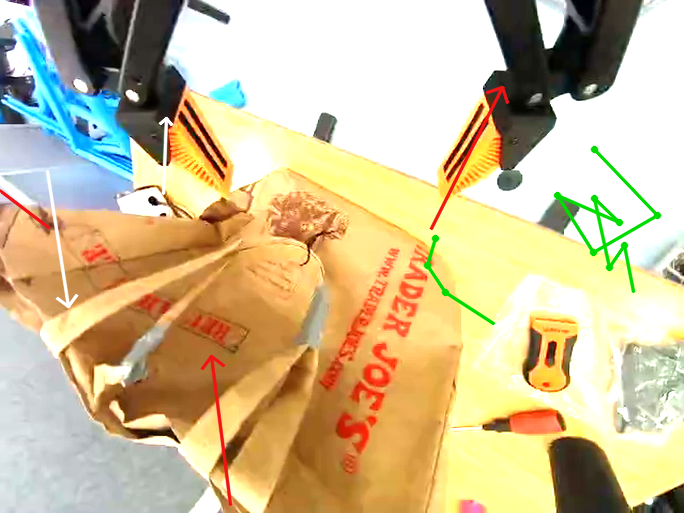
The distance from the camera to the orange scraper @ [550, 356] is 33.0 centimeters.
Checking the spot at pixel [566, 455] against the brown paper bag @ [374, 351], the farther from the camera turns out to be the spot at pixel [566, 455].
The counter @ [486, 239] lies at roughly 31.6 centimeters from the camera.
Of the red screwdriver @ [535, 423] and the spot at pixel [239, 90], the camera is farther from the spot at pixel [239, 90].
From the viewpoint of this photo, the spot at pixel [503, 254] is 31.5 centimeters away.
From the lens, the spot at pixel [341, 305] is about 26.9 centimeters away.
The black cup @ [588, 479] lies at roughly 31.8 centimeters from the camera.
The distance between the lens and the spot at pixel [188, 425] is 14.4 centimeters.
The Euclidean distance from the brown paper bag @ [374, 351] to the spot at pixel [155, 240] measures 23.6 centimeters.
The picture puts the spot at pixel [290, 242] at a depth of 27.0 centimeters.
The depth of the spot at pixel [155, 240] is 24.1 centimeters.
